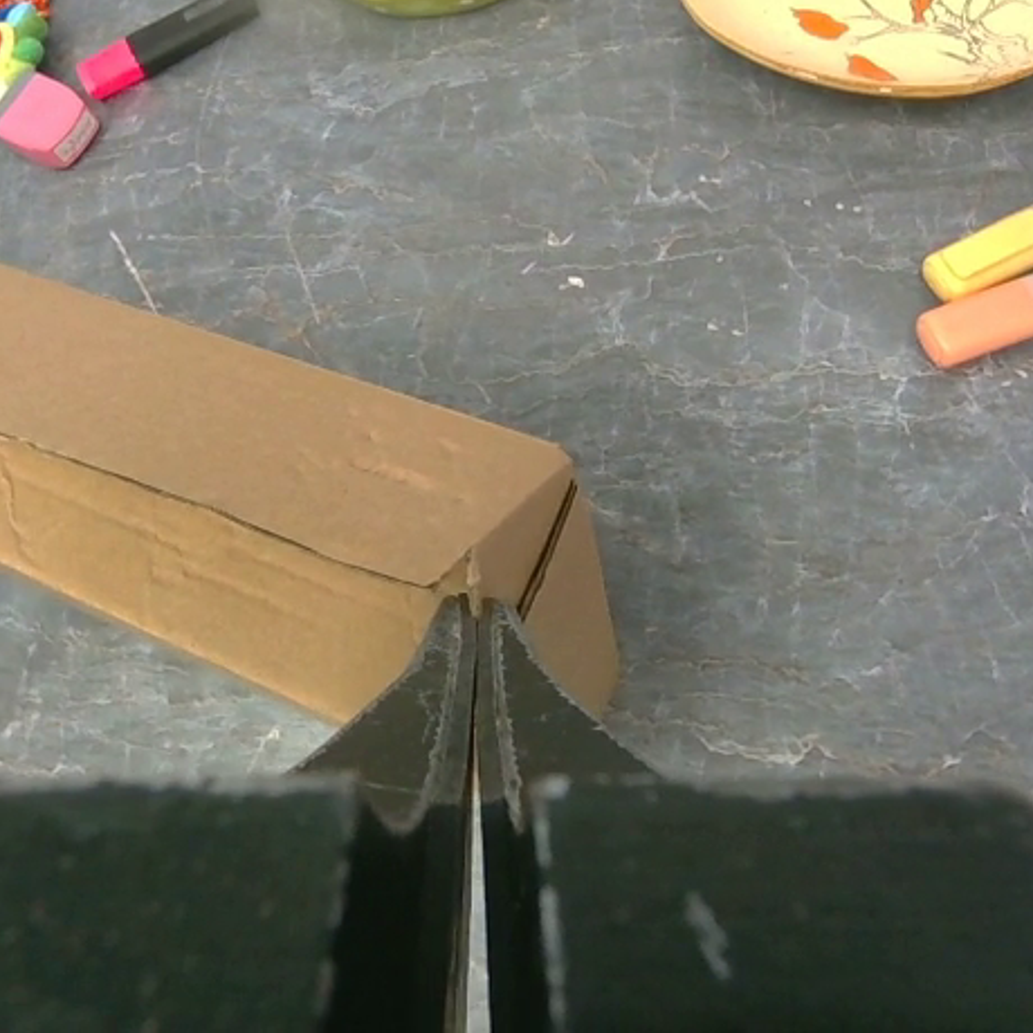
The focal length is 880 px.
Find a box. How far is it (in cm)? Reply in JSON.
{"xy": [277, 515], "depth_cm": 16.1}
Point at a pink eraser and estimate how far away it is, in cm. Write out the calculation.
Pixel: (41, 117)
Endpoints: (22, 155), (67, 88)
Size in pixels = sqrt((67 - 22)**2 + (155 - 88)**2) = 81 px
True size ~ 4.4 cm
Distance = focal length * true size / size in pixels = 880 * 4.4 / 81 = 47.8 cm
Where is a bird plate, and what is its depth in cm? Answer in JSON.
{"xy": [865, 23], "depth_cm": 38.8}
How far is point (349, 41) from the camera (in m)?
0.47
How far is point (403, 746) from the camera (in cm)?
8.5
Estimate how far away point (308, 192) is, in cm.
44.0
